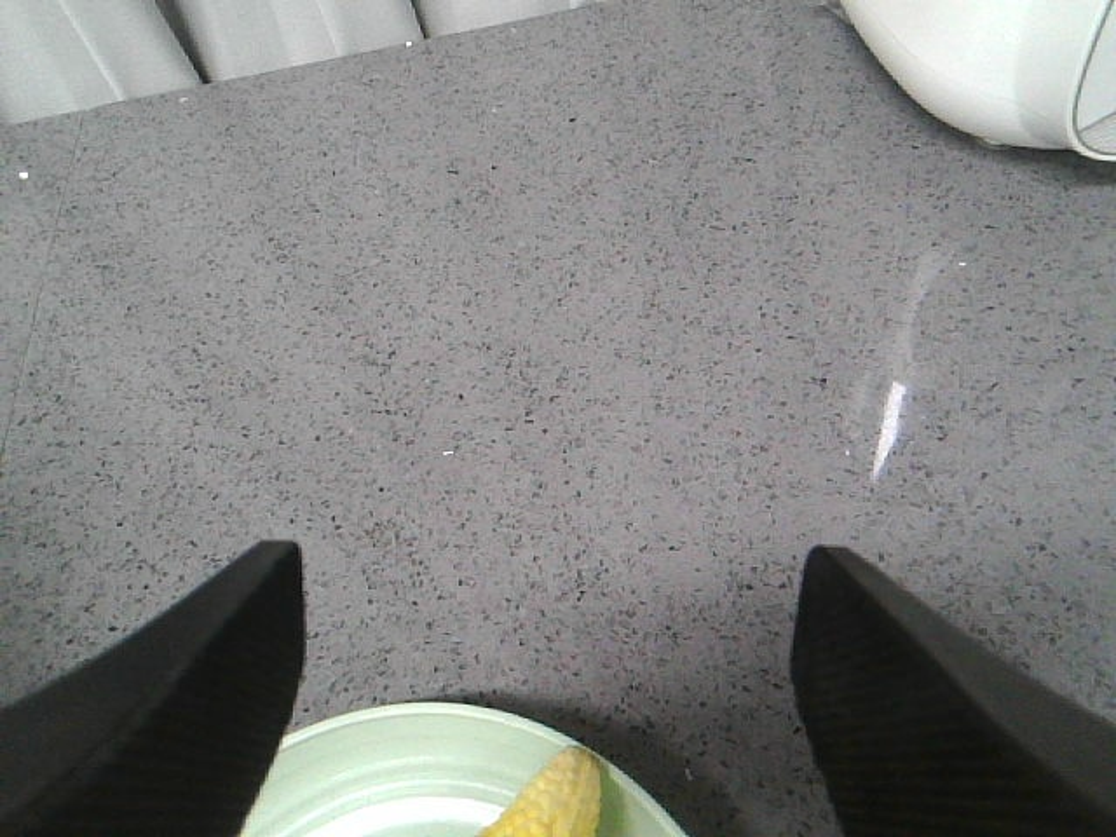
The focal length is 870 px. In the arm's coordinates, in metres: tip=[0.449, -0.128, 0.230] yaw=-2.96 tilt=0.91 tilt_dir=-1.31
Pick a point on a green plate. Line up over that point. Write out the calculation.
Green plate: pixel (408, 768)
Spot straight below the gripper: (596, 751)
Offset right in the picture ≈ -0.054 m
Offset up in the picture ≈ 0.000 m
Picture right, in the arm's axes = (cos(yaw), sin(yaw)) = (cos(-2.96), sin(-2.96)) = (-0.984, -0.181)
Picture up, in the arm's axes = (-sin(yaw), cos(yaw)) = (0.181, -0.984)
Move = offset right × picture right + offset up × picture up = -0.054 × (-0.984, -0.181) + 0.000 × (0.181, -0.984) = (0.053, 0.010) m
New position = tip + move = (0.449, -0.128) + (0.053, 0.010) = (0.502, -0.118) m
Length of the move = √(0.053² + 0.010²) = 0.054 m
Lined up to begin with (within 0.02 m)? 0.054 ≥ 0.02, so no
